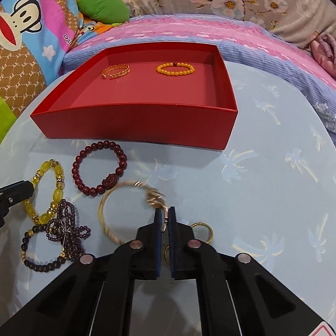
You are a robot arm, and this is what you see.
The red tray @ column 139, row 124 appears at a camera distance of 14.3 centimetres.
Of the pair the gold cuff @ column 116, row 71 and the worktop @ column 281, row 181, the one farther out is the gold cuff.
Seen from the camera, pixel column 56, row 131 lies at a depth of 16.9 centimetres.
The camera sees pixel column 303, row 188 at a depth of 12.8 centimetres.
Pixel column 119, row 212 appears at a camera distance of 13.0 centimetres.
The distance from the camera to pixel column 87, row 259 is 6.0 centimetres.
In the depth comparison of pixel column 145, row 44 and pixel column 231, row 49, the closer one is pixel column 145, row 44.
